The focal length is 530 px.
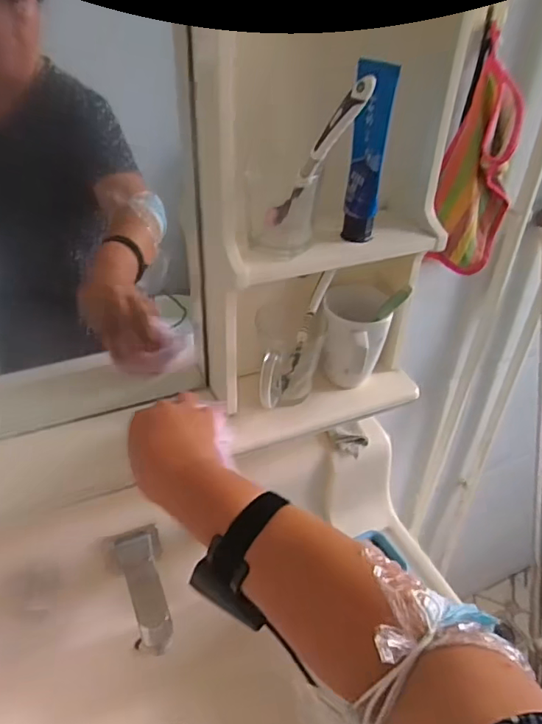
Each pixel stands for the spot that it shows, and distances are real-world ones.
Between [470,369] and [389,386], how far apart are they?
0.870ft

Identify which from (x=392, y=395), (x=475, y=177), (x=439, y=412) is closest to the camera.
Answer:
(x=475, y=177)

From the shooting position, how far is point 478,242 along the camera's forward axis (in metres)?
0.630

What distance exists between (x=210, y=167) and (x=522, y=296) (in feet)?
1.915

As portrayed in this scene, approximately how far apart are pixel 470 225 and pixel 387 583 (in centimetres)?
43.7

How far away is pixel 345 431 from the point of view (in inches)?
29.12

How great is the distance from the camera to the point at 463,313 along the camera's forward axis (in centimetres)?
81.7

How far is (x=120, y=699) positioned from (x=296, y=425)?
46.8 centimetres

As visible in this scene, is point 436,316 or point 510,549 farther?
point 510,549

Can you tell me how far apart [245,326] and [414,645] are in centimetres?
37.3

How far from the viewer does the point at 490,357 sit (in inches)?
35.88

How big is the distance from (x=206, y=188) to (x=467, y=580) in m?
1.581

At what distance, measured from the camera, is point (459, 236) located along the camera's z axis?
0.623 m

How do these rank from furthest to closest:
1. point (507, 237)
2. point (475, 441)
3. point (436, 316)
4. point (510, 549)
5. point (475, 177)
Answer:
point (510, 549)
point (475, 441)
point (436, 316)
point (507, 237)
point (475, 177)

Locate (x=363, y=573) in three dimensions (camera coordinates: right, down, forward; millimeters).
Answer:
(59, 134, 337)

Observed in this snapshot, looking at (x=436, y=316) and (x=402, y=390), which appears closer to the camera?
(x=402, y=390)

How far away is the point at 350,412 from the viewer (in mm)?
647

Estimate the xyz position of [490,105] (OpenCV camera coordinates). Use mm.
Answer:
(227, -265, 547)

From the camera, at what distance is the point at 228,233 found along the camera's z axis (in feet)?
1.559

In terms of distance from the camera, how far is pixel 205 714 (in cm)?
72.2

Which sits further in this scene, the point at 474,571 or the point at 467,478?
the point at 474,571

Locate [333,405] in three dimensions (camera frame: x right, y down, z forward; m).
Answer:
(0.076, 0.052, 0.642)

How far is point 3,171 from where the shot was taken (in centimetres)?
100.0
